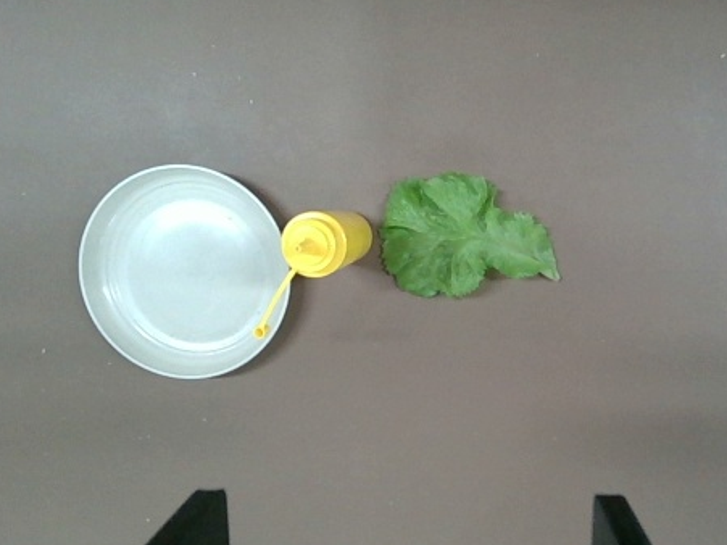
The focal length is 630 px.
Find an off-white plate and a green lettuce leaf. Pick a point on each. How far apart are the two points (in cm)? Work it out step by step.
Off-white plate: pixel (182, 263), depth ≈ 58.7 cm
Green lettuce leaf: pixel (447, 231), depth ≈ 56.2 cm
Offset across the image ≈ 25.2 cm
Depth offset = 58.7 - 56.2 = 2.5 cm
Straight-line distance = √(offset across the image² + depth offset²) = √(25.2² + 2.5²) = 25.3 cm
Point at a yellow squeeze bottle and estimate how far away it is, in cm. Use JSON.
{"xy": [321, 242], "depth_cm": 43.3}
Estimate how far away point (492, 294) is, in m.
0.58
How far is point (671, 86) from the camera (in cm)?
55.7
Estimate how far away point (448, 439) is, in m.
0.60
